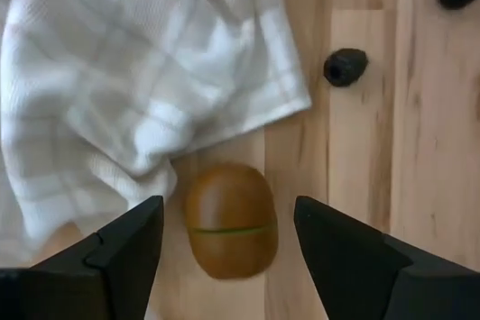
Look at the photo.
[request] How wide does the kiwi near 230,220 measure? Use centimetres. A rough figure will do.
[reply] 5cm.
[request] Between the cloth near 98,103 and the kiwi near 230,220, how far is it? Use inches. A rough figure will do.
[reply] 4in.
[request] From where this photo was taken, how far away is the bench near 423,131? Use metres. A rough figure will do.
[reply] 0.20m.
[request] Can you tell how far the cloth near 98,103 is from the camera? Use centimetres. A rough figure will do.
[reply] 15cm.
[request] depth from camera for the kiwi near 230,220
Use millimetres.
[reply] 149mm.
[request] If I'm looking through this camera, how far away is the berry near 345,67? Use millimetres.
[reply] 174mm.
